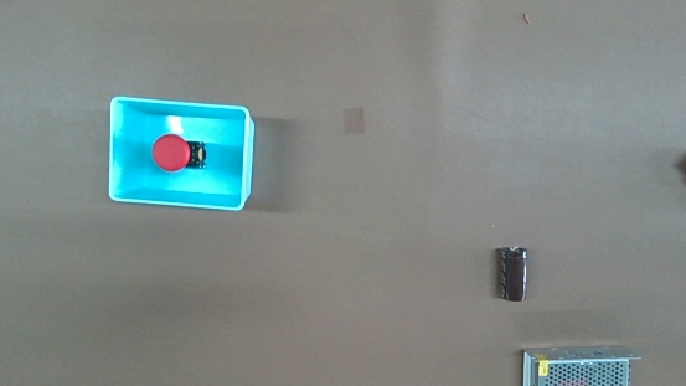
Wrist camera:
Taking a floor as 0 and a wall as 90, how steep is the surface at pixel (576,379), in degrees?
2
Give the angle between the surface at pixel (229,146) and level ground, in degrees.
1
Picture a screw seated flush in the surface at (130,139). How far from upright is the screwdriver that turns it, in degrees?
83
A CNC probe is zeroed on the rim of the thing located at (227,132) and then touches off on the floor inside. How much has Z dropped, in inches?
3
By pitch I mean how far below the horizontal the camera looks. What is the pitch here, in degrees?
85
